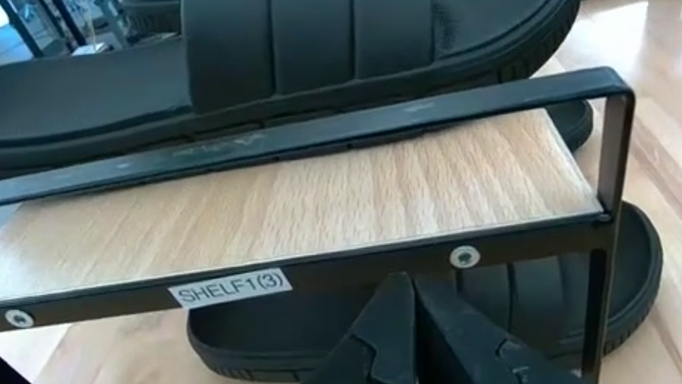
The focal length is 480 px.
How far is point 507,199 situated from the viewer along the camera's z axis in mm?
112

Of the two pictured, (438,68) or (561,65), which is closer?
(438,68)

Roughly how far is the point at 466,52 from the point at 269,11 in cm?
5.2

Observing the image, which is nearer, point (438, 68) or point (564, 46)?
point (438, 68)

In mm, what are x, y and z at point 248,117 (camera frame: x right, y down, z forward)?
(-25, -20, 131)

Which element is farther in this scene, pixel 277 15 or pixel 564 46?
pixel 564 46

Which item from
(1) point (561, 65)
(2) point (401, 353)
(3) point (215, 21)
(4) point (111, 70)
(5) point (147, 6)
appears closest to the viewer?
(2) point (401, 353)

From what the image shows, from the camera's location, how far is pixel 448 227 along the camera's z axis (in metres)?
0.11

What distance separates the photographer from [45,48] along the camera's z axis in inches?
138.00

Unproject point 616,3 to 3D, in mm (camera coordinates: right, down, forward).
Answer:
(336, -230, 571)

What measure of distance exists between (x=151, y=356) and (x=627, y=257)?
0.29 meters

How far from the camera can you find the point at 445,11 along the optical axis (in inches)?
6.12

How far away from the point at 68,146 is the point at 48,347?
262 mm

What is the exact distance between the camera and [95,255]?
0.14 m

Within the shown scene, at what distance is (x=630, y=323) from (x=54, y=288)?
246 millimetres

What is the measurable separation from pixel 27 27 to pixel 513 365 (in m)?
4.15

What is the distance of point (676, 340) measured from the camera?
22.4 centimetres

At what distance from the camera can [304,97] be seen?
12.7 centimetres

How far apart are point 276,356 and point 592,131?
300 millimetres

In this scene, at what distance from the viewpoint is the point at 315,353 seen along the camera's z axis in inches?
9.85

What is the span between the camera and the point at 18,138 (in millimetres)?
147

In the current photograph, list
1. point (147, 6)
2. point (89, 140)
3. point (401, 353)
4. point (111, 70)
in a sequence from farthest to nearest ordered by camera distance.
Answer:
point (147, 6) > point (111, 70) > point (89, 140) > point (401, 353)

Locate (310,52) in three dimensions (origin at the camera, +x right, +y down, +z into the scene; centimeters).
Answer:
(-0.8, -3.5, 12.3)
